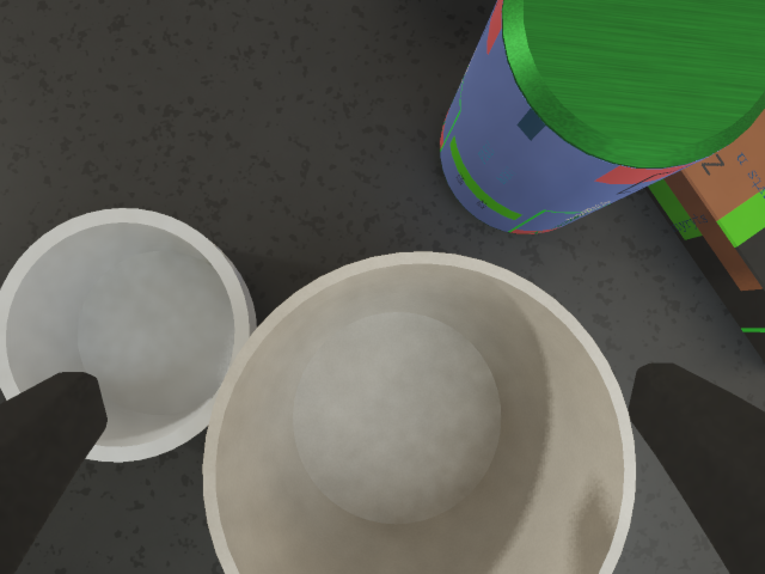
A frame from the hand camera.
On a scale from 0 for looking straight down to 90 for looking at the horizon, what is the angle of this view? 5 deg
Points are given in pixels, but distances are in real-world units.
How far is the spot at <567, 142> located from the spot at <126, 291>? 0.182 metres
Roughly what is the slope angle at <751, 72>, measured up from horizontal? 0 deg
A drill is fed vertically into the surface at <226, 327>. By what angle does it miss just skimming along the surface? 90 deg
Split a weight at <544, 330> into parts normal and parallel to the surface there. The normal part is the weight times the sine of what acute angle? 2 deg
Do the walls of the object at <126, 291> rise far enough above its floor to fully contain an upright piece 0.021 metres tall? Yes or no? yes
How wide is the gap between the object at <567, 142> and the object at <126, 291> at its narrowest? 0.092 metres
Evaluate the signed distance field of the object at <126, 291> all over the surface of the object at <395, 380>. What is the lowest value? 0.006 metres
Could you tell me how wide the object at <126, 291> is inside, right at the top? 0.077 metres
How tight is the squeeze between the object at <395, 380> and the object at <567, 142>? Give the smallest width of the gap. 0.032 metres
